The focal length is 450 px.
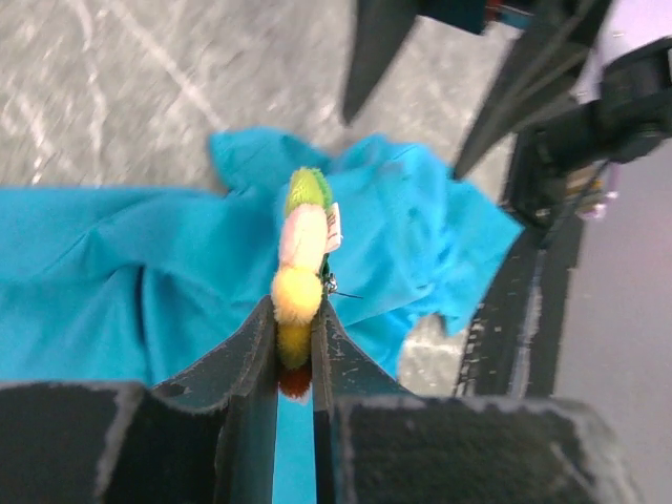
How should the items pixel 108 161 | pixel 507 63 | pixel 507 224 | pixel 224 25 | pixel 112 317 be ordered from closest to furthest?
pixel 507 63 < pixel 112 317 < pixel 108 161 < pixel 224 25 < pixel 507 224

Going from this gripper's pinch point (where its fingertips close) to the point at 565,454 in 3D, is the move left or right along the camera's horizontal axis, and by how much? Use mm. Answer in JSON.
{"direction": "right", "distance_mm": 28}

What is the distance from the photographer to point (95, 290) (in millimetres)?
270

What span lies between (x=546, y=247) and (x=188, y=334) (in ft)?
1.26

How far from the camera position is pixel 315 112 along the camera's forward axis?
389mm

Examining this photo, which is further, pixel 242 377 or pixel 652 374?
pixel 652 374

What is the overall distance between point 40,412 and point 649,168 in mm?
776

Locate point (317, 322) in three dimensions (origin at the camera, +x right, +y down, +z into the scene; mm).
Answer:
(-5, 18, 117)

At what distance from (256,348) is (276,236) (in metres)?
0.23

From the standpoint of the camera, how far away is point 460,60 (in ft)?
1.63

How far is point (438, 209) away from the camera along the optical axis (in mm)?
364

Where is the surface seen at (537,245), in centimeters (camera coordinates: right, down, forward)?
(21.4, -0.7, 49.1)

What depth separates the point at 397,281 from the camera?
0.935 feet

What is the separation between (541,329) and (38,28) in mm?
499

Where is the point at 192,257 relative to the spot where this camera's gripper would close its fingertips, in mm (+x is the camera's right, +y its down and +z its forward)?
(-76, -15, 127)

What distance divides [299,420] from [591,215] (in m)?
0.44

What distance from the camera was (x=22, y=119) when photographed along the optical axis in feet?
0.91

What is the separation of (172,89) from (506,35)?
1.360 ft

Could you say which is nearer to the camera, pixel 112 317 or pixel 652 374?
pixel 112 317

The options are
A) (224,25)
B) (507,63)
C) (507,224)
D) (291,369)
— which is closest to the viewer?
(291,369)

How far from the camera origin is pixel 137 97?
31.7cm

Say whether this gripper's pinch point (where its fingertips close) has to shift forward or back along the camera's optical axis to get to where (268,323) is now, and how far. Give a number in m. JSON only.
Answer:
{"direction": "back", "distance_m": 0.033}

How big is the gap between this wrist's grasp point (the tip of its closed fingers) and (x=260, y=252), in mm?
172

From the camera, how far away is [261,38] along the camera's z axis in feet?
1.24

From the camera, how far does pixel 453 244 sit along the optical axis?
372mm

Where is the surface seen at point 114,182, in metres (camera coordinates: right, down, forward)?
(-0.149, -0.047, 0.298)

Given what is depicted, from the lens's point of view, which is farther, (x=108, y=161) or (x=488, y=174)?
(x=488, y=174)
